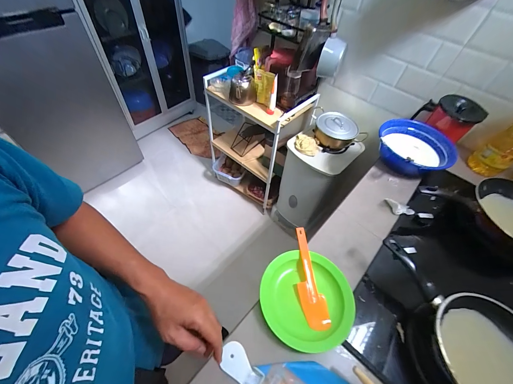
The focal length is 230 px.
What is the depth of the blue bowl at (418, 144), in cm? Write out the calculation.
Endpoints: (379, 148), (457, 149)
Actual size ~ 27.2 cm
Apparent size = sqrt((457 - 379)**2 + (149 - 148)**2) = 78 px
Distance from the camera = focal length * actual size / apparent size = 230 * 27.2 / 78 = 80.2 cm
